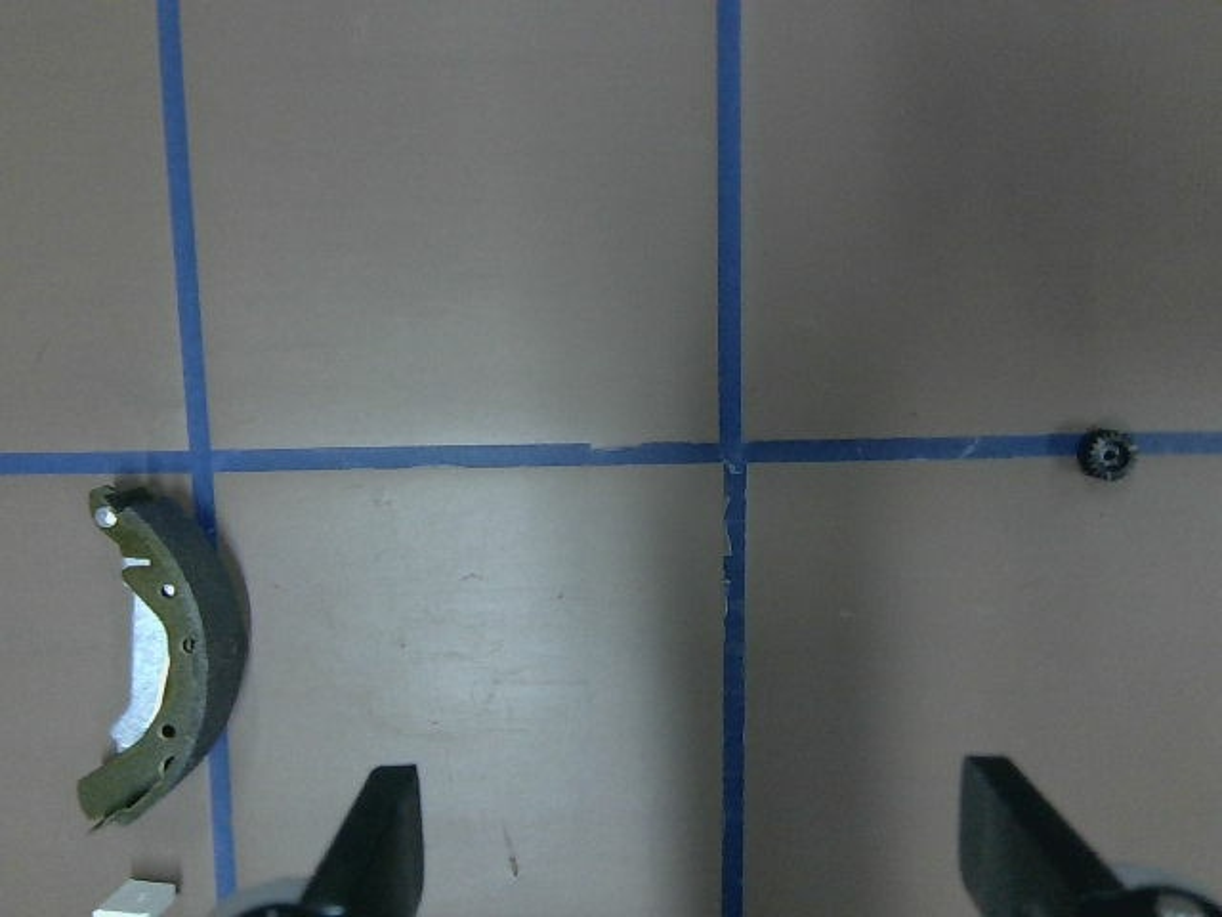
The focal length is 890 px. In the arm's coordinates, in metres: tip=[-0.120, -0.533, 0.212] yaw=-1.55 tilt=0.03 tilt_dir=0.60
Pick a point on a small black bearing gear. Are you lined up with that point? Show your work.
Small black bearing gear: at (1104, 449)
Where the gripper would land: (658, 545)
Offset right in the image ≈ 0.193 m
Offset up in the image ≈ 0.040 m
Image right, in the arm's axes = (cos(yaw), sin(yaw)) = (cos(-1.55), sin(-1.55)) = (0.021, -1.000)
Image up, in the arm's axes = (-sin(yaw), cos(yaw)) = (1.000, 0.021)
Move = offset right · image right + offset up · image up = 0.193 · (0.021, -1.000) + 0.040 · (1.000, 0.021) = (0.044, -0.192) m
New position = tip + move = (-0.120, -0.533) + (0.044, -0.192) = (-0.076, -0.725) m
Length of the move = √(0.044² + (-0.192)²) = 0.197 m
Lined up (within 0.02 m)? 0.197 ≥ 0.02, so no
